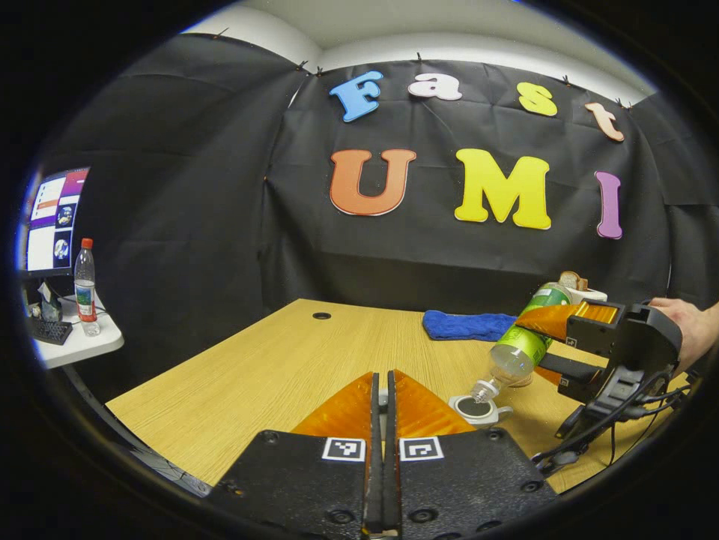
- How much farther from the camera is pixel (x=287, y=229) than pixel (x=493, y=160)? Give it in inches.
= 8.3
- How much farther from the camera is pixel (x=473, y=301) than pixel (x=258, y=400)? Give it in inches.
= 17.1
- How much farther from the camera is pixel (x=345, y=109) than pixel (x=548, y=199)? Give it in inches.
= 9.3
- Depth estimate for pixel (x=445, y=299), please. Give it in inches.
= 28.6
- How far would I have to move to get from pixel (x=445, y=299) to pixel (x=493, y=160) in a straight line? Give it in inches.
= 22.9
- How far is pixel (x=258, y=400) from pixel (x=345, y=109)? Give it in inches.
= 45.3
